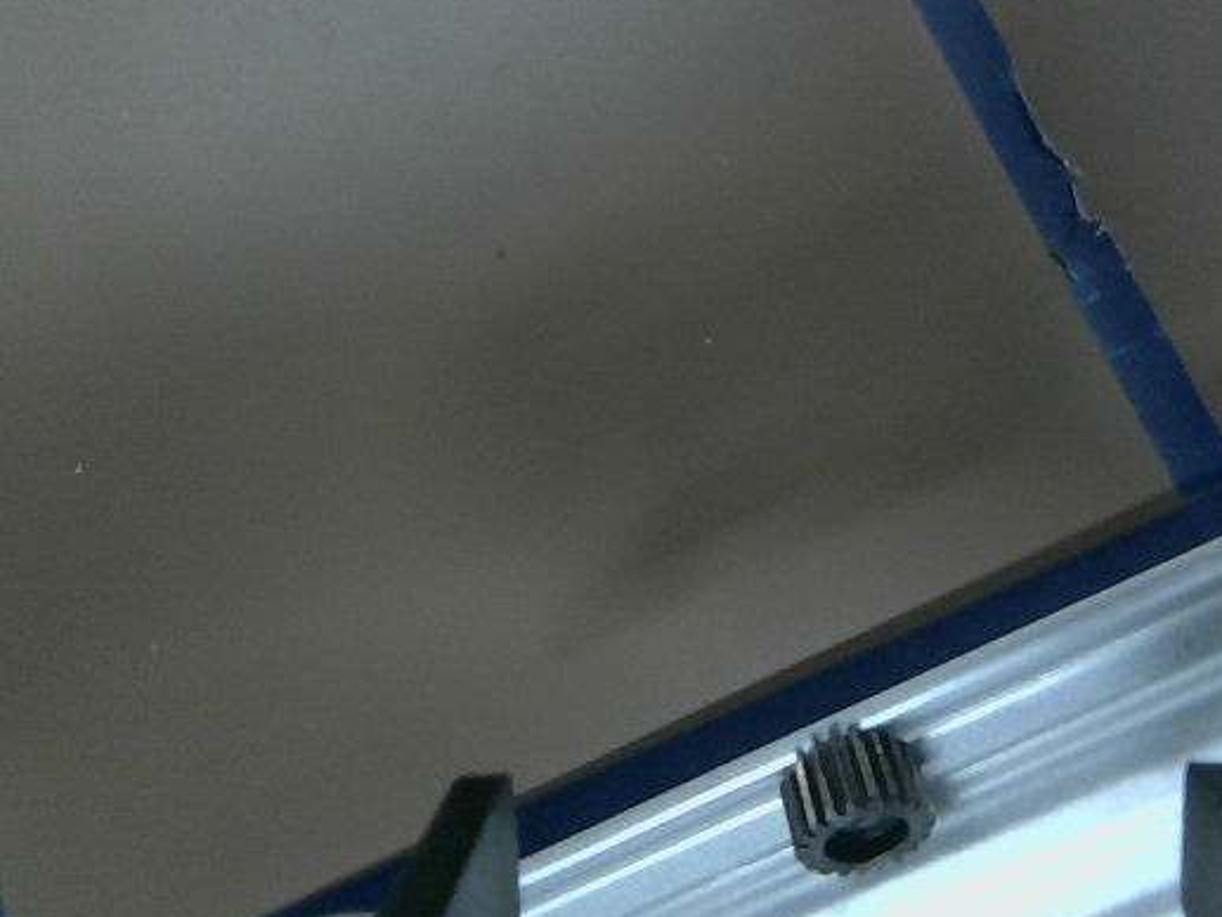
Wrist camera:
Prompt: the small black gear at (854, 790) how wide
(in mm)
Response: Approx. 20mm.

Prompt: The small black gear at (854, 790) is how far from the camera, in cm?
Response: Approx. 15.9cm.

